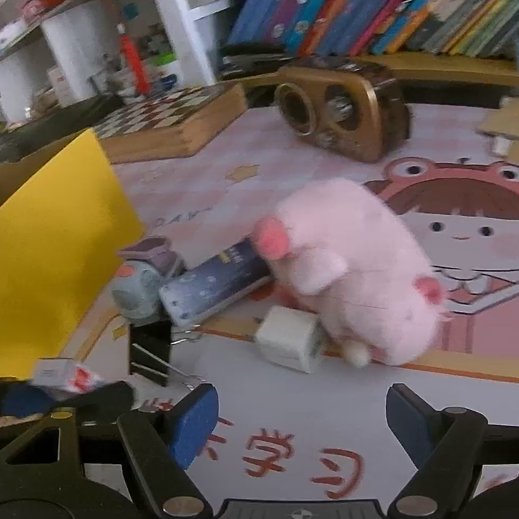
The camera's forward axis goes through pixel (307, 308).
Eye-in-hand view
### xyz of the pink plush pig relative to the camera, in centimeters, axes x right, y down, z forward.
[2.4, -1.6, 18.5]

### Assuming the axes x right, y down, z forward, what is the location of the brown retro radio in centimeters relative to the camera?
[4.1, -16.9, 32.1]

